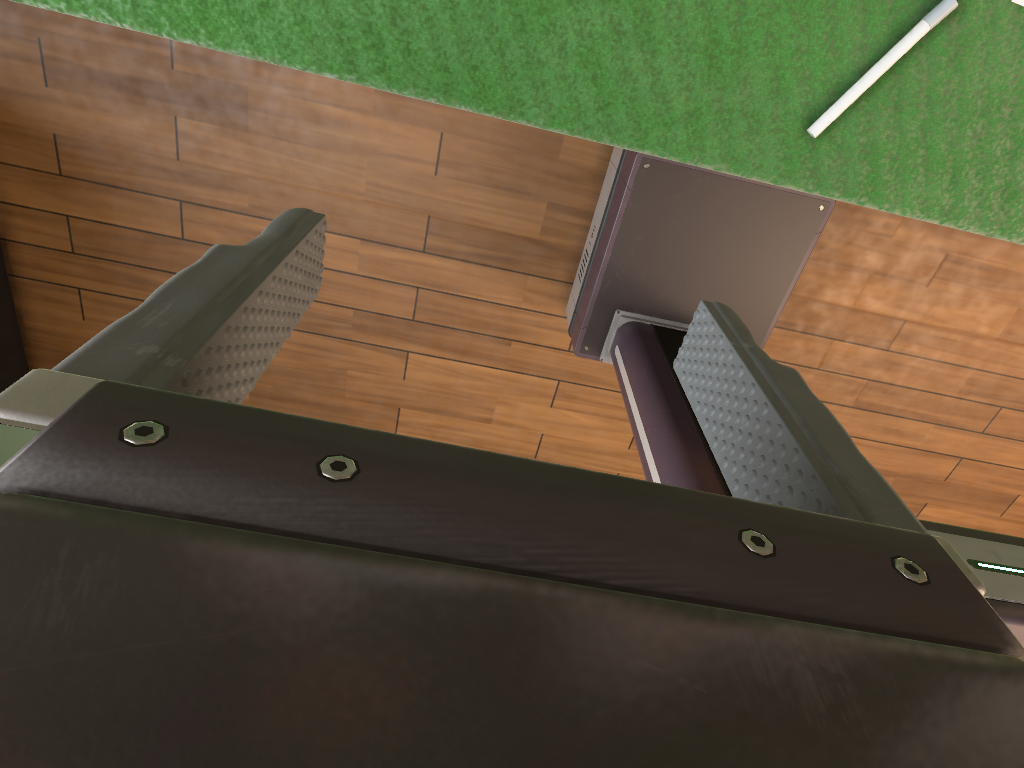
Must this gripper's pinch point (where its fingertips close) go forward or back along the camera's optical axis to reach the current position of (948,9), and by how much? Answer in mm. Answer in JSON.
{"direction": "forward", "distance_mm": 369}

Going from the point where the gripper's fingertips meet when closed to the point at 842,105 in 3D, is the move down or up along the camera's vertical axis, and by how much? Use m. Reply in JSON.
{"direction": "up", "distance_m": 0.244}

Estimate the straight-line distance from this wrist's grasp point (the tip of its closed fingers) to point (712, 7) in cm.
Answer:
52.9

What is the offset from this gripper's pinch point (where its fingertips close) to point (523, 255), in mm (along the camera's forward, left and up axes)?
(1255, -27, 275)

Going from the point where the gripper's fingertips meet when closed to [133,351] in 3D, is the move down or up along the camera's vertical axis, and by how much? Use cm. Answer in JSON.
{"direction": "down", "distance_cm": 2.2}

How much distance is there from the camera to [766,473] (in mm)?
131

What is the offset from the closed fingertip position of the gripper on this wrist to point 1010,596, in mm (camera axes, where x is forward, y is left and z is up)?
(177, -293, -152)

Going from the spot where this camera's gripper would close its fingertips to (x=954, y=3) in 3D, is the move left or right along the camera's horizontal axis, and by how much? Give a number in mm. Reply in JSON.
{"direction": "right", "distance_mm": 397}

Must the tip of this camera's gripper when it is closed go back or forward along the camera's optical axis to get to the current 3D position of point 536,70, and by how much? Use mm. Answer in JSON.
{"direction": "forward", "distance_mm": 407}

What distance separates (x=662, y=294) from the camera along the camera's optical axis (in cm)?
123.0

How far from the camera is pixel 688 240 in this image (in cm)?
117.2

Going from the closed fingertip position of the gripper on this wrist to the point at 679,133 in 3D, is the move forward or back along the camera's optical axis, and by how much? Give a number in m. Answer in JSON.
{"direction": "forward", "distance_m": 0.437}

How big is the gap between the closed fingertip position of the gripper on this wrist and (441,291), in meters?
1.33

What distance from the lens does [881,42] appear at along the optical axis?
579 mm

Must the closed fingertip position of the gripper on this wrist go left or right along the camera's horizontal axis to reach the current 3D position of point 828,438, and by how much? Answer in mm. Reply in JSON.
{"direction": "right", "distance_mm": 65}

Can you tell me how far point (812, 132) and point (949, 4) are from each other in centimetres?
14.4

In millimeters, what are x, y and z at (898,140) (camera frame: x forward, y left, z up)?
(625, -394, 248)

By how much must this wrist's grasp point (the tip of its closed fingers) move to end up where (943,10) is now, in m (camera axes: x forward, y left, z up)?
(0.370, -0.390, 0.311)
